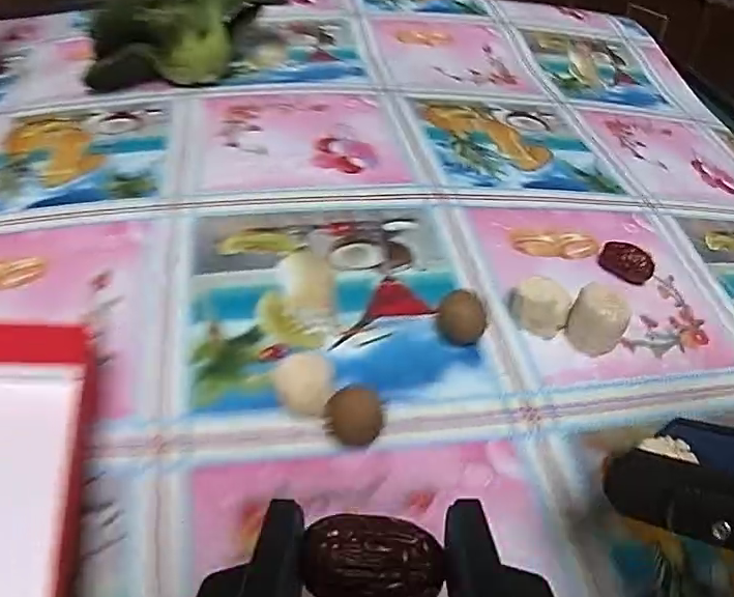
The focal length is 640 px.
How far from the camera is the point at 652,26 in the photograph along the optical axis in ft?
4.348

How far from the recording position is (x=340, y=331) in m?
0.268

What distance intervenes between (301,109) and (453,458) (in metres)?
0.278

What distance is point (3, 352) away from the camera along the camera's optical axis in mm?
217

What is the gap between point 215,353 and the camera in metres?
0.251

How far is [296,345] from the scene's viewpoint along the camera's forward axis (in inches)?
10.18

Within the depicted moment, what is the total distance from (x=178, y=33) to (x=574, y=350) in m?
0.327

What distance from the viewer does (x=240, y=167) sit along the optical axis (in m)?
0.355

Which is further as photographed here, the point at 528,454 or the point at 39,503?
the point at 528,454

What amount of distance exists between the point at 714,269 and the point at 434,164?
0.180 metres

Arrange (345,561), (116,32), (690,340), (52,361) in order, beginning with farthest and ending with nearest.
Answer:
(116,32) → (690,340) → (52,361) → (345,561)

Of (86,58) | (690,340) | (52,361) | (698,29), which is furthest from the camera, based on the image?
(698,29)

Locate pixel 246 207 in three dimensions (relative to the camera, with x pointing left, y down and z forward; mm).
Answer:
(62, -48, 326)

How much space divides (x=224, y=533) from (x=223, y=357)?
0.078 m

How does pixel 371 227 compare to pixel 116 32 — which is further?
pixel 116 32

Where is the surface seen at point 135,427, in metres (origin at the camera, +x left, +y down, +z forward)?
(0.086, 0.046, 0.221)

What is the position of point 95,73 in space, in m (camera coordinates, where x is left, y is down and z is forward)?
(0.190, -0.163, 0.402)

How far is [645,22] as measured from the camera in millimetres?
1326

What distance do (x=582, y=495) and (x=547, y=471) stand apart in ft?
0.054

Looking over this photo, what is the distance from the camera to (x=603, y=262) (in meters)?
0.318

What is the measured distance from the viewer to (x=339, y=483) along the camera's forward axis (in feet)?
0.696

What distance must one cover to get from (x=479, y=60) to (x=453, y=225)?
0.260m

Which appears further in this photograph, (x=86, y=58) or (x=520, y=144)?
(x=86, y=58)
